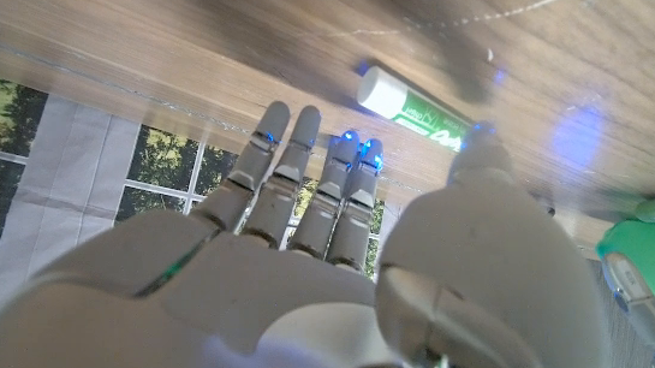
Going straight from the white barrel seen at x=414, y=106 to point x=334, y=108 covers 0.083 meters.
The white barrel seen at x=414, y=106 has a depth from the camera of 0.123 meters.
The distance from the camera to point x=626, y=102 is 0.104 meters.
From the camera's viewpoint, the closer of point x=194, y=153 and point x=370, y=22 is point x=370, y=22.
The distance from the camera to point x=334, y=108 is 0.197 meters.
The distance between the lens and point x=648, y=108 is 0.104 meters.
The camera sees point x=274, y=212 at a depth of 0.108 meters.
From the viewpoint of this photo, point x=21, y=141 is 0.502 meters away.
